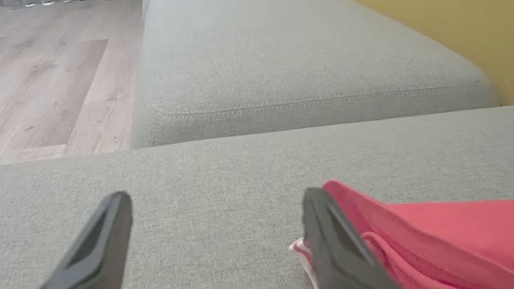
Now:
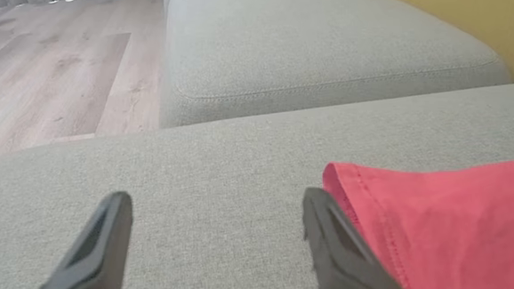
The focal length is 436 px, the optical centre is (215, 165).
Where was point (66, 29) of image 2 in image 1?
[42, 34]
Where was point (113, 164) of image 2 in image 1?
[69, 193]
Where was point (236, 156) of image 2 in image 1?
[207, 187]
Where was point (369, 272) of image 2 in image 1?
on the gripper
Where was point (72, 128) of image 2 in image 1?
[43, 138]
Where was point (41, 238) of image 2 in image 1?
out of view
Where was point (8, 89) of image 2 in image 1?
out of view
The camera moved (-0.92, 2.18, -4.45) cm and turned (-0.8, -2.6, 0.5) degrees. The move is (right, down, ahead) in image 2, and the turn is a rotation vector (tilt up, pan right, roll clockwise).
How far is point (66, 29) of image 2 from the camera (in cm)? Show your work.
In image 1: (42, 34)
Lens distortion: small
With the camera's turn undone = (42, 34) rotated by (0.8, 2.6, -0.5) degrees = (63, 31)
Parallax in x = 63 − 66 = -3 px, too small to triangulate
Depth ≈ 264.7 cm
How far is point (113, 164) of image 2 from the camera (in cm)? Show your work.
In image 1: (69, 193)
Lens distortion: small
With the camera's turn undone = (69, 193) rotated by (0.8, 2.6, -0.5) degrees = (91, 188)
Parallax in y = 188 − 164 = 24 px
Pixels from centre = 188 − 165 = 23 px
Depth = (focal length × move down − pixels from centre × move ahead) / parallax = (436 × 2.18 − 23 × (-4.45)) / 24 = (950.48 − (-102.35)) / 24 = 1052.83 / 24 = 43.9 cm
